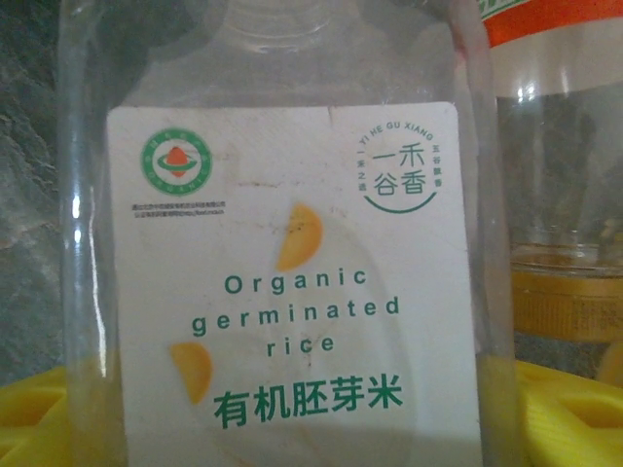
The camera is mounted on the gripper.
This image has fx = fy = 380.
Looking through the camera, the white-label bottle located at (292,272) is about 6.3 cm away.
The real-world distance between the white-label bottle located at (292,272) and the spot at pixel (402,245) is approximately 1.9 cm.
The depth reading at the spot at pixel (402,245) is 6.5 cm.
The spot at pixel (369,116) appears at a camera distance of 6.6 cm.
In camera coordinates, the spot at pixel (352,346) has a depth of 6.3 cm.
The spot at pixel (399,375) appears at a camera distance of 6.4 cm.
